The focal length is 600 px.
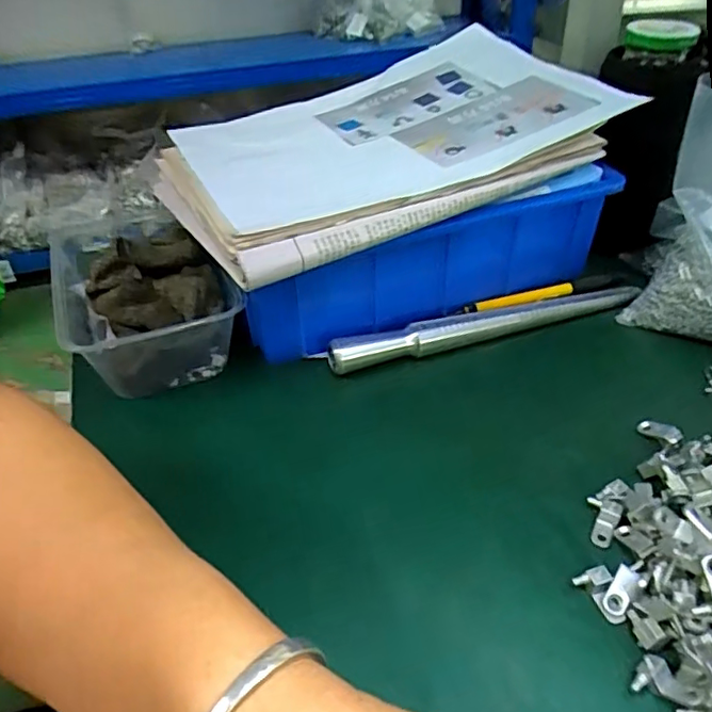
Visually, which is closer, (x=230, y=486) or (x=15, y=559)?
(x=15, y=559)

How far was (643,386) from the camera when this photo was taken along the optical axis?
392 mm

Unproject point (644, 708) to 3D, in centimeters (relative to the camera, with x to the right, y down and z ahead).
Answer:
(11.7, 14.3, 24.3)

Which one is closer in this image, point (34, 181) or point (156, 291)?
point (156, 291)

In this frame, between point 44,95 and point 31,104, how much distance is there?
10.1 centimetres

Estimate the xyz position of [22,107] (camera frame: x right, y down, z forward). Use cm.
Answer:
(-116.8, -87.3, 210.2)

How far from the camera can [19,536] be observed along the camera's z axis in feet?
0.655

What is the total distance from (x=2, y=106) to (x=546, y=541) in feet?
8.093

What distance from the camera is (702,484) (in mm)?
295

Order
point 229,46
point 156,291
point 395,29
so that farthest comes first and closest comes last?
point 229,46
point 395,29
point 156,291

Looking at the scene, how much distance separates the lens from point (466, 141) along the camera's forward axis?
0.419 meters

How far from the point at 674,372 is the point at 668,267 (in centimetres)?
7.6

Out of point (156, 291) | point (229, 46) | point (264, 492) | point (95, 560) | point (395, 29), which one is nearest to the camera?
point (95, 560)

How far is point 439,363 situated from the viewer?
16.42 inches

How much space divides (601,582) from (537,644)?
0.042 meters

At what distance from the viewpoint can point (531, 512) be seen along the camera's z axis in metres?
0.311

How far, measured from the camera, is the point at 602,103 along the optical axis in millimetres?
412

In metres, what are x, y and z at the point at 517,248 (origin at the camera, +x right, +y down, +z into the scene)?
(0.115, -0.076, 0.428)

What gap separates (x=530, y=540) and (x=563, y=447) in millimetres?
72

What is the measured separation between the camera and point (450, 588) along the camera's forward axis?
282 millimetres

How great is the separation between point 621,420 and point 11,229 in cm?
221.7

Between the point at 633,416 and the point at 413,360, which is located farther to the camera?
the point at 413,360

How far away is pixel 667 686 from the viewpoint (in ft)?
0.793
